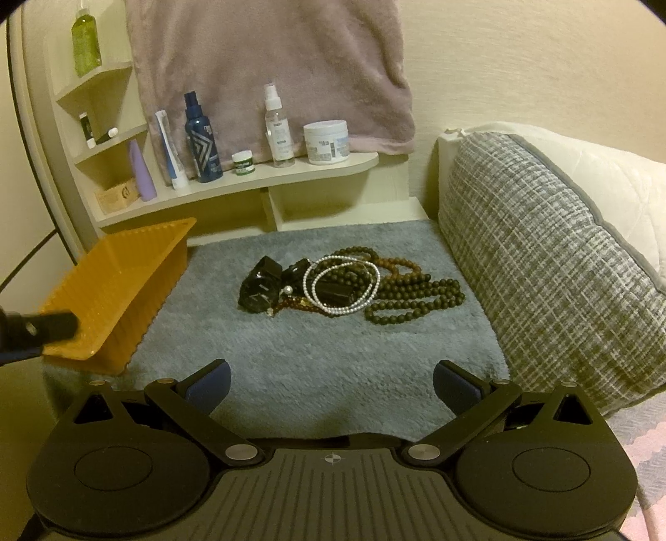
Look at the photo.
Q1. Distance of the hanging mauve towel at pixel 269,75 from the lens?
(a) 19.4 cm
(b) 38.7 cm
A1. b

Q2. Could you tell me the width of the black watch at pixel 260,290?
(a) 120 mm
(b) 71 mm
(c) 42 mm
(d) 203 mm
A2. c

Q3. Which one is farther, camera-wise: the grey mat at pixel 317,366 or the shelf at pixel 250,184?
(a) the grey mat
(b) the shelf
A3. b

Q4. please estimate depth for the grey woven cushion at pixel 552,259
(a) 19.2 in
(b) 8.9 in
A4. b

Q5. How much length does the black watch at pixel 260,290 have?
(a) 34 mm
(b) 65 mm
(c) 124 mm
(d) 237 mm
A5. b

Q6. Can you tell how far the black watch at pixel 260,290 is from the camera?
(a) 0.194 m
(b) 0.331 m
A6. b

